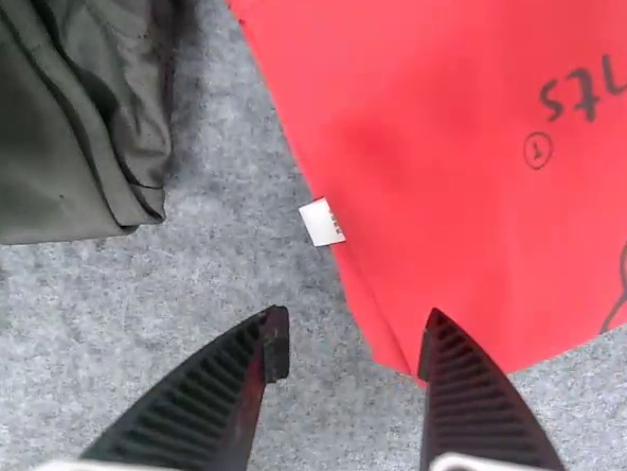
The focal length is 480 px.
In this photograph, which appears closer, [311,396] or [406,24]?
[406,24]

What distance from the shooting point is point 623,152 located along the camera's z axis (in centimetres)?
15.0

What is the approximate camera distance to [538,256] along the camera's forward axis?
0.499ft

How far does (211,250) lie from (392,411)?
4.32 inches

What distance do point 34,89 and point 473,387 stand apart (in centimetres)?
15.6

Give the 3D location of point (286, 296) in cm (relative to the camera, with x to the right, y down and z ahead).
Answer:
(-1.1, 2.5, 19.9)

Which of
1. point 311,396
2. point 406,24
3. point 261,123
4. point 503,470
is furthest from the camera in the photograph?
point 311,396

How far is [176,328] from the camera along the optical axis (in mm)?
202

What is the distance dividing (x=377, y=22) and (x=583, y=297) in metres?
0.109

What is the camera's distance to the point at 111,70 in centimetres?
15.8

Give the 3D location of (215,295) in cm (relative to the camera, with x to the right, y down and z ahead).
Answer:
(-4.1, 2.5, 19.8)

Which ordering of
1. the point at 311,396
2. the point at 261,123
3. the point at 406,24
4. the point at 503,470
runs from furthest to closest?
the point at 311,396, the point at 261,123, the point at 406,24, the point at 503,470

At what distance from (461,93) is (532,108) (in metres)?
0.024

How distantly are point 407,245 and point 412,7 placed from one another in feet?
0.218

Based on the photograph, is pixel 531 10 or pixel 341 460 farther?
pixel 341 460

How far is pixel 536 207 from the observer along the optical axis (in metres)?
0.150

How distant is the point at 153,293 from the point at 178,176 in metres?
0.050

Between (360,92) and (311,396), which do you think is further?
(311,396)

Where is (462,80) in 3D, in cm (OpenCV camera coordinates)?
(4.3, -4.4, 13.7)

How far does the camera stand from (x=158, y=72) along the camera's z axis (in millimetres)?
155

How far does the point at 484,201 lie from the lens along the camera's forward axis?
146 mm

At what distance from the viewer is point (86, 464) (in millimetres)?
74

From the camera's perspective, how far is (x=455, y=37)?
0.437ft
